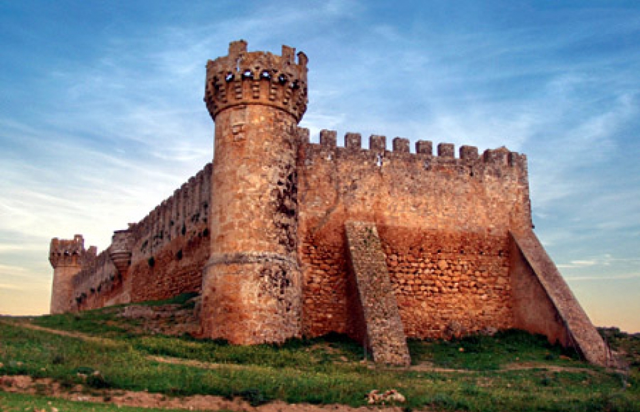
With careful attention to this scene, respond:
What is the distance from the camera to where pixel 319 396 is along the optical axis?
482 inches

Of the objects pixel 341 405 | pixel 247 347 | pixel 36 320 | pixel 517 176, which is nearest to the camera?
pixel 341 405

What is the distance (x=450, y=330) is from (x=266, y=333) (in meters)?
6.30

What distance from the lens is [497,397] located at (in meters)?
12.7

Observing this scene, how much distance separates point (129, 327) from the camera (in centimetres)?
1853

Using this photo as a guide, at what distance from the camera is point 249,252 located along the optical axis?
18.0m

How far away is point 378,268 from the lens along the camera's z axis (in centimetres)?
1938

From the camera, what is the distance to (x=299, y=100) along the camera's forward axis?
1998cm

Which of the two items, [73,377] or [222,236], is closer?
[73,377]

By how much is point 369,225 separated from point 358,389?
848 centimetres

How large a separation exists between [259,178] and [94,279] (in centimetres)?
2568

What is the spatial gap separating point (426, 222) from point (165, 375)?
37.2ft

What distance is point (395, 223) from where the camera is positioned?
21328 mm

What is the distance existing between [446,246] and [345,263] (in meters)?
3.70

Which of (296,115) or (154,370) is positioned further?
(296,115)

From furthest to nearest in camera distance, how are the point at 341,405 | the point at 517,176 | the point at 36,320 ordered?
1. the point at 517,176
2. the point at 36,320
3. the point at 341,405

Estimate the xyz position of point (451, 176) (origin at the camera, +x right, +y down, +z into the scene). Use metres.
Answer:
(4.37, -0.99, 22.50)

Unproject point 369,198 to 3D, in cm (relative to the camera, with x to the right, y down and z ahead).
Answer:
(154, -24, 2122)

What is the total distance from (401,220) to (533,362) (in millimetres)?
5927

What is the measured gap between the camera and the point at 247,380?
42.6 ft

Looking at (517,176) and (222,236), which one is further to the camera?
(517,176)

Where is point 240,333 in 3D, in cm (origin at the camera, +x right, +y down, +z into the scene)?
(-204, 326, 1728)

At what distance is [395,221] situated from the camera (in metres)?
21.4
